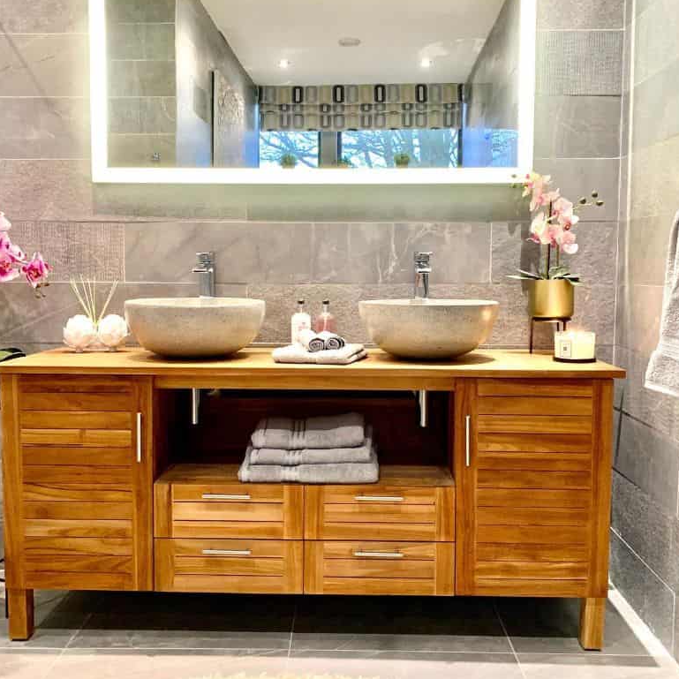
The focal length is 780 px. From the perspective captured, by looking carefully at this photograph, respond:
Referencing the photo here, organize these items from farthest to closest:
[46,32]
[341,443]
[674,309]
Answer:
[46,32] > [341,443] > [674,309]

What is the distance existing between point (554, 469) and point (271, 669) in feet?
3.06

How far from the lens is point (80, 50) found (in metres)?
2.66

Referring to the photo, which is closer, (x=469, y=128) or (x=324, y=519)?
(x=324, y=519)

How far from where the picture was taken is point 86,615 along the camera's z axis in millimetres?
2429

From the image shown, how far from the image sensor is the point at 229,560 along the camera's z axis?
2.22 meters

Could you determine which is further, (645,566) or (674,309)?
(645,566)

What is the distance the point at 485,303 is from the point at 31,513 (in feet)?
4.63

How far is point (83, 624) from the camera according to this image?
93.2 inches

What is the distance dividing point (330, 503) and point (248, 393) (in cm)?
64

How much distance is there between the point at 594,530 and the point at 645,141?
1182 millimetres

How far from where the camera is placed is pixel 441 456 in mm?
2602

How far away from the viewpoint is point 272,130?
2649 mm

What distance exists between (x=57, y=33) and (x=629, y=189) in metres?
1.99

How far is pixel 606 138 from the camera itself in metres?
2.62

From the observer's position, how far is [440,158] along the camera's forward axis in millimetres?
2632

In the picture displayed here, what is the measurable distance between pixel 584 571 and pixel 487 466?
39cm

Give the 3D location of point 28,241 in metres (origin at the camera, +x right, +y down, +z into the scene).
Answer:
(-1.08, -0.34, 2.71)

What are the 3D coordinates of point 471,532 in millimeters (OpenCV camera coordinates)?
(369, 538, 2190)

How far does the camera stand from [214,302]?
2.56 meters

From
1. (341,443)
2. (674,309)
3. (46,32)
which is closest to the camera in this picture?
(674,309)

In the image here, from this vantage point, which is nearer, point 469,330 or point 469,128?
point 469,330

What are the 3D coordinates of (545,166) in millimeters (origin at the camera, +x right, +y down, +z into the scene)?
(692, -583, 2633)
